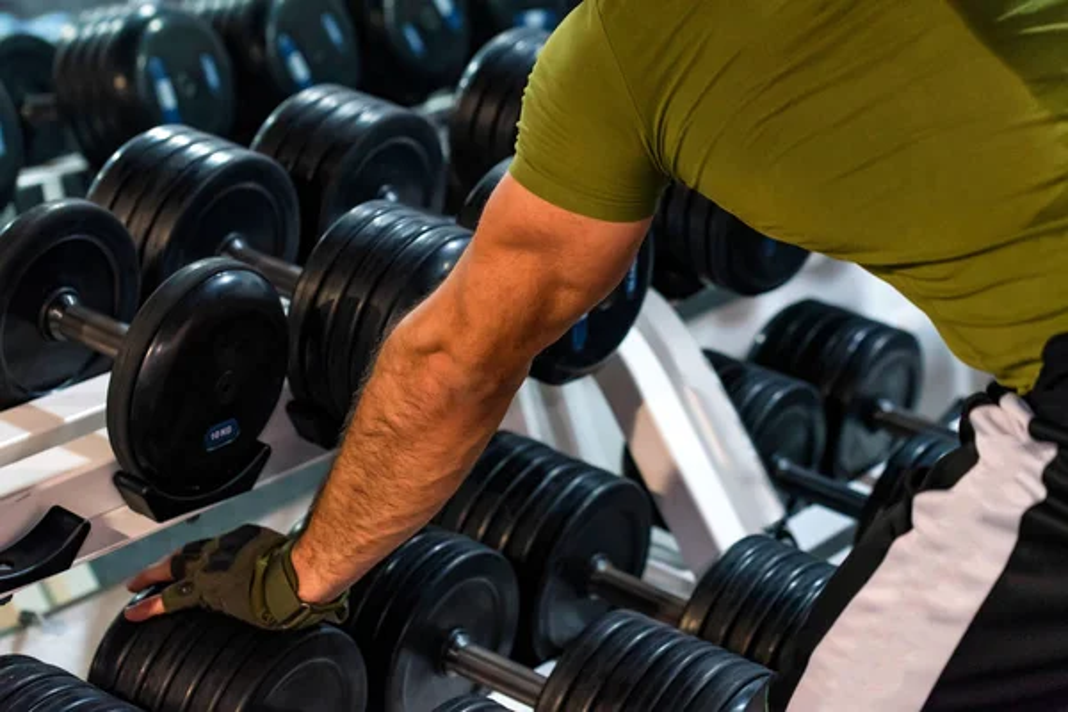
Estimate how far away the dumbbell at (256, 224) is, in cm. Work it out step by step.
Edges: (110, 157), (383, 339)
True size ≈ 29.5 cm
Apparent size = √((383 − 110)² + (339 − 157)²) = 328 px
Focal length ≈ 2600 px
Depth = focal length × true size / apparent size = 2600 × 29.5 / 328 = 233.8 cm
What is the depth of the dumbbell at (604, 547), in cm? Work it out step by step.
Edges: (438, 515), (782, 655)
True size ≈ 34.3 cm
Apparent size = √((782 − 438)² + (655 − 515)²) = 371 px
Depth = focal length × true size / apparent size = 2600 × 34.3 / 371 = 240.4 cm
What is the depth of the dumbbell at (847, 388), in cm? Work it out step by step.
Edges: (784, 307), (884, 459)
True size ≈ 20.6 cm
Apparent size = √((884 − 784)² + (459 − 307)²) = 182 px
Depth = focal length × true size / apparent size = 2600 × 20.6 / 182 = 294.3 cm
